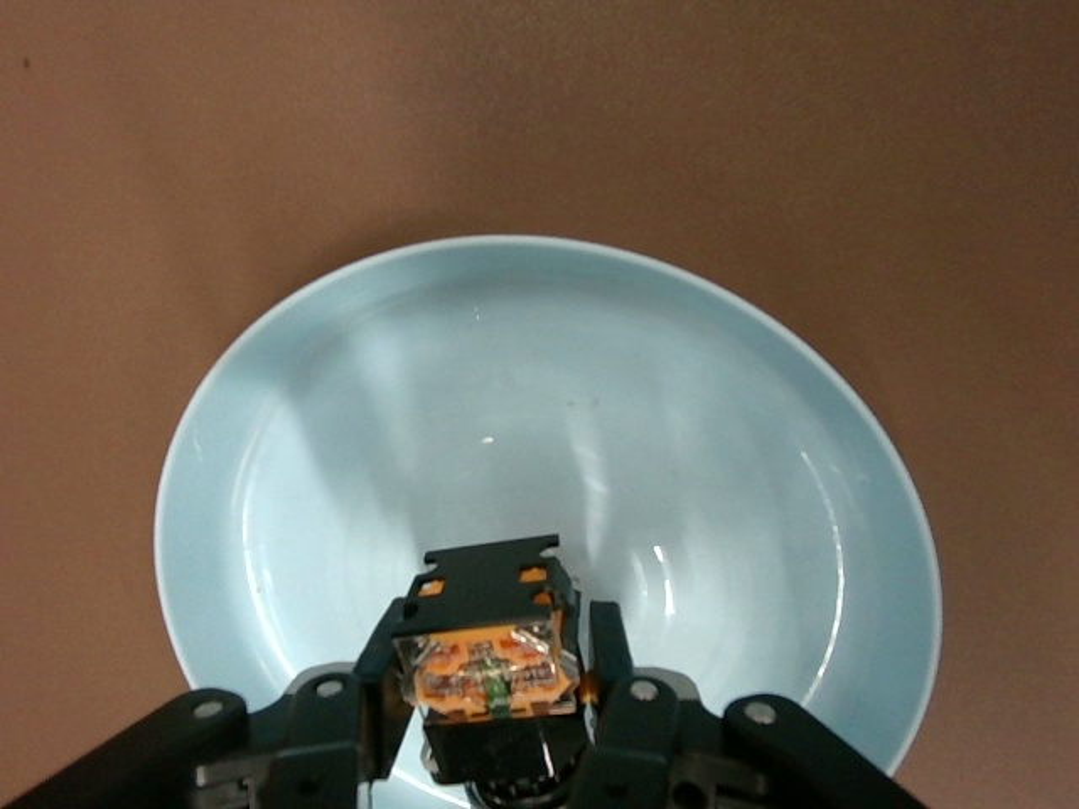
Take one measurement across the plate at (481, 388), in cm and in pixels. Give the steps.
True size ≈ 16.7 cm
Edge pixels: (171, 449), (926, 525)
Size in the image = √((926 − 171)² + (525 − 449)²) = 759 px
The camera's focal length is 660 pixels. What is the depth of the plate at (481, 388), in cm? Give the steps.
Depth = focal length × true size ÷ size in the image = 660 × 16.7 ÷ 759 = 14.5 cm
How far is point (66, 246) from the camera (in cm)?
16.3
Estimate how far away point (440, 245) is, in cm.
13.2
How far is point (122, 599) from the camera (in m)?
0.197
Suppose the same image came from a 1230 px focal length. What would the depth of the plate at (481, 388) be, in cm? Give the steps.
Depth = focal length × true size ÷ size in the image = 1230 × 16.7 ÷ 759 = 27.1 cm
